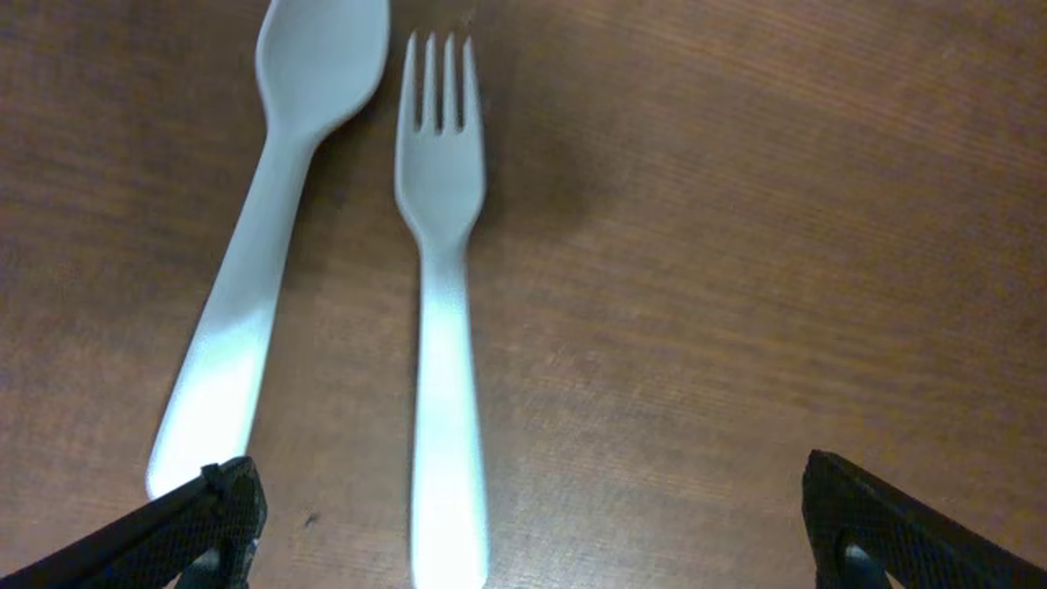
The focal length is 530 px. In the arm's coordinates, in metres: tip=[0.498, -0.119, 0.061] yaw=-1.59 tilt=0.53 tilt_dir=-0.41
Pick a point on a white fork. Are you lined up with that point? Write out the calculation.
White fork: pixel (437, 148)
Spot straight below the gripper: (473, 422)
Offset right in the image: about -0.012 m
Offset up in the image: about 0.081 m
Image right, in the arm's axes = (cos(yaw), sin(yaw)) = (cos(-1.59), sin(-1.59)) = (-0.019, -1.000)
Image up, in the arm's axes = (-sin(yaw), cos(yaw)) = (1.000, -0.019)
Move = offset right * image right + offset up * image up = -0.012 * (-0.019, -1.000) + 0.081 * (1.000, -0.019) = (0.081, 0.010) m
Goal = tip + move = (0.498, -0.119) + (0.081, 0.010) = (0.579, -0.109) m
Distance to move = sqrt(0.081^2 + 0.010^2) = 0.082 m
Lined up (within 0.02 m)? 0.082 >= 0.02, so no
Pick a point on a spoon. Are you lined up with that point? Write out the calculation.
Spoon: pixel (321, 49)
Spot straight below the gripper: (473, 422)
Offset right in the image: about -0.044 m
Offset up in the image: about 0.105 m
Image right, in the arm's axes = (cos(yaw), sin(yaw)) = (cos(-1.59), sin(-1.59)) = (-0.019, -1.000)
Image up, in the arm's axes = (-sin(yaw), cos(yaw)) = (1.000, -0.019)
Move = offset right * image right + offset up * image up = -0.044 * (-0.019, -1.000) + 0.105 * (1.000, -0.019) = (0.106, 0.042) m
Goal = tip + move = (0.498, -0.119) + (0.106, 0.042) = (0.604, -0.077) m
Distance to move = sqrt(0.106^2 + 0.042^2) = 0.114 m
Lined up (within 0.02 m)? 0.114 >= 0.02, so no
